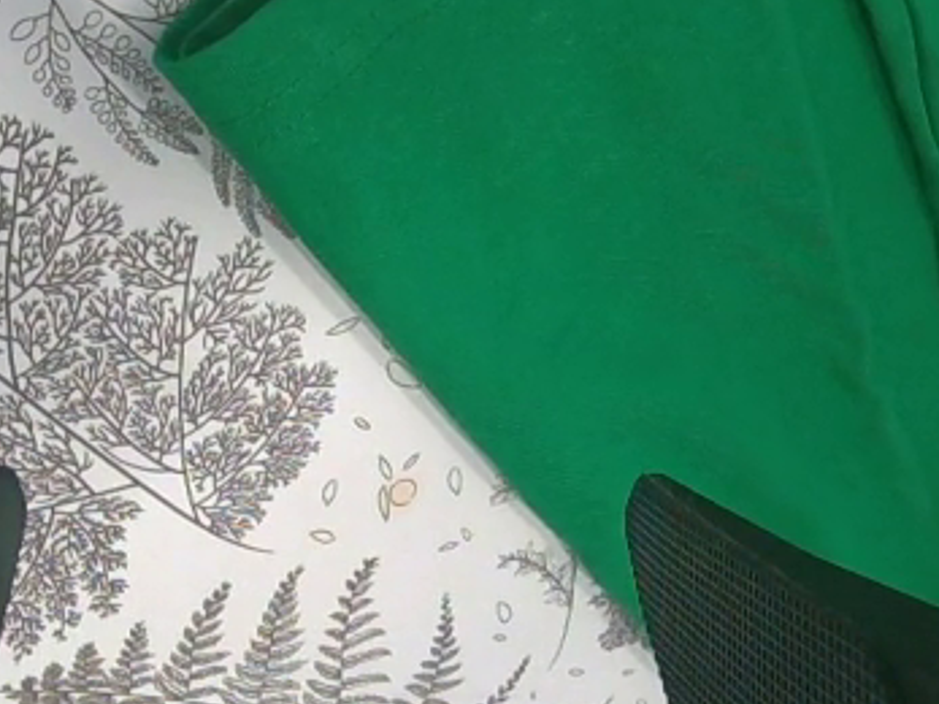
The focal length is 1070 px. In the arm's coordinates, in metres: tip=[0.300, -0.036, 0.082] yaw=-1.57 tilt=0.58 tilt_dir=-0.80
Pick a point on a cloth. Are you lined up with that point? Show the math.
Cloth: at (721, 71)
Going straight down, the gripper lands at: (170, 307)
Error right in the image ≈ 0.120 m
Error up in the image ≈ 0.036 m
Image right, in the arm's axes = (cos(yaw), sin(yaw)) = (cos(-1.57), sin(-1.57)) = (0.001, -1.000)
Image up, in the arm's axes = (-sin(yaw), cos(yaw)) = (1.000, 0.001)
Move = error right × image right + error up × image up = 0.120 × (0.001, -1.000) + 0.036 × (1.000, 0.001) = (0.036, -0.120) m
New position = tip + move = (0.300, -0.036) + (0.036, -0.120) = (0.336, -0.156) m
Distance to move = √(0.036² + (-0.120)²) = 0.125 m
Lined up (within 0.02 m)? 0.125 ≥ 0.02, so no
